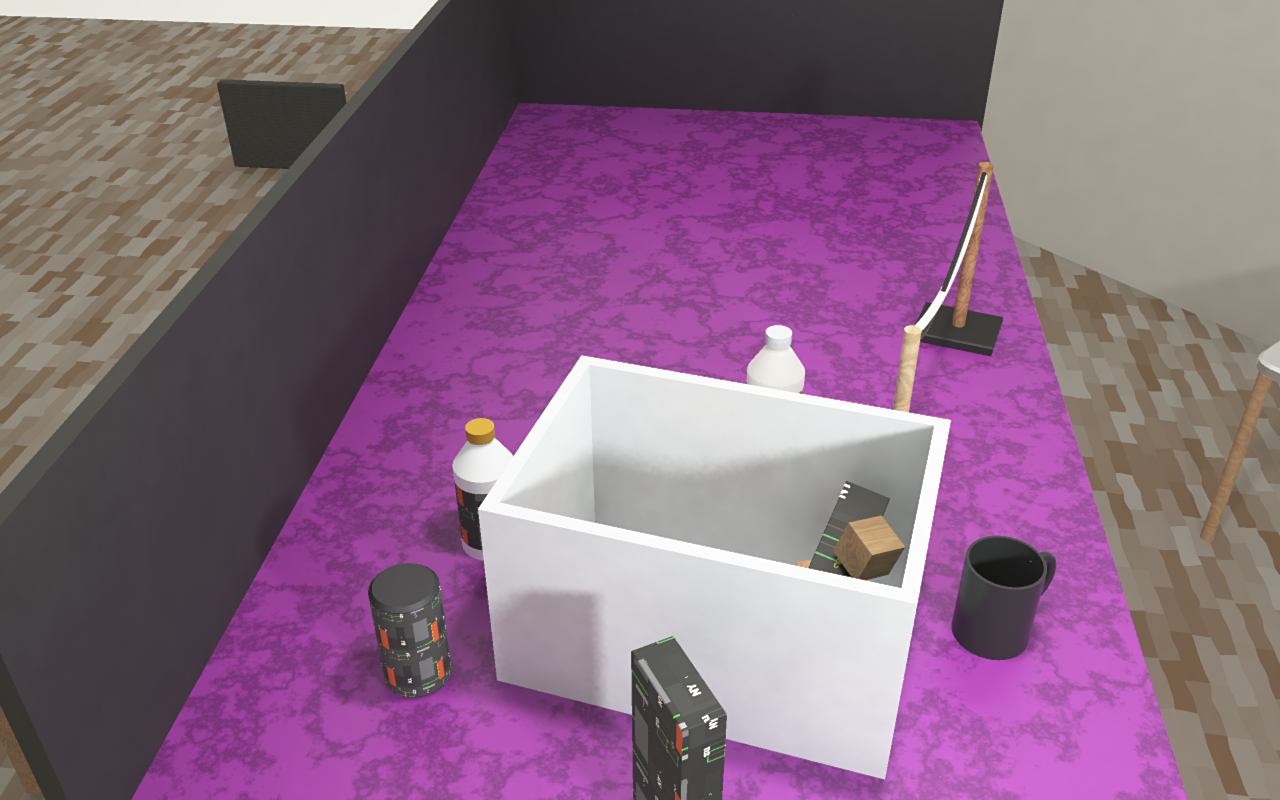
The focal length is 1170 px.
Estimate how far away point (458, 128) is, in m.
1.97
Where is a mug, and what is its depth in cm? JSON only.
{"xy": [996, 608], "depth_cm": 113.0}
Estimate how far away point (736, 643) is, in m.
1.02
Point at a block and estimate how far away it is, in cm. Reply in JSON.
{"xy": [868, 548], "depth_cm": 104.8}
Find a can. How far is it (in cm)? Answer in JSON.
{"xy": [410, 629], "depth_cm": 107.6}
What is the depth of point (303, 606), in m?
1.24
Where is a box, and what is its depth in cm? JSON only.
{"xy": [674, 727], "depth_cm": 87.9}
